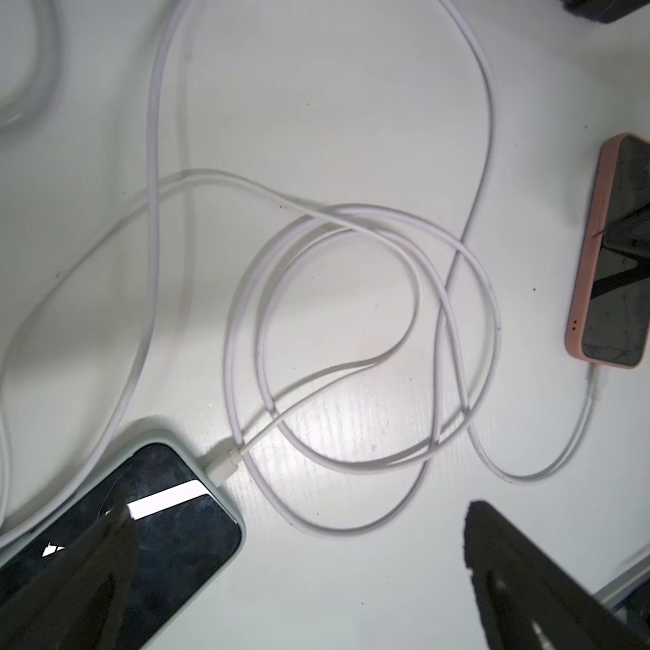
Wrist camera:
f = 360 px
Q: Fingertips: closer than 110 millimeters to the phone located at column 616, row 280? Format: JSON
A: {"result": false}
